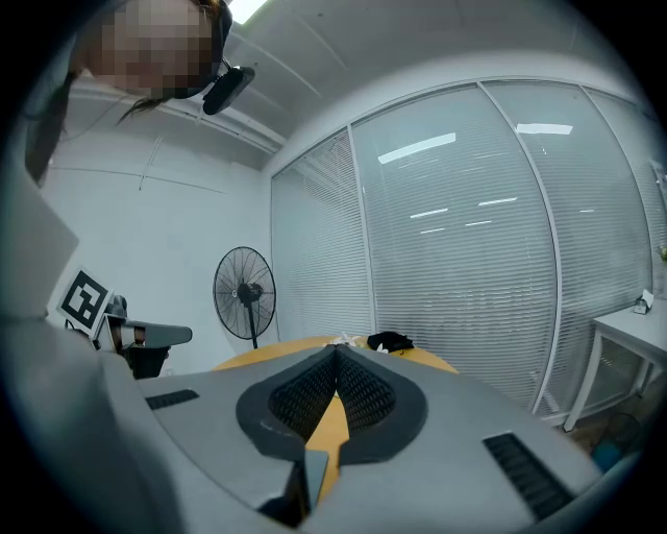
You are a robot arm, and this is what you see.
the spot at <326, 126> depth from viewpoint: 115.8 centimetres.
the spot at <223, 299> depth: 108.8 centimetres.
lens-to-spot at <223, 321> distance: 104.7 centimetres.
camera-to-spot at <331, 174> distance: 113.5 centimetres.
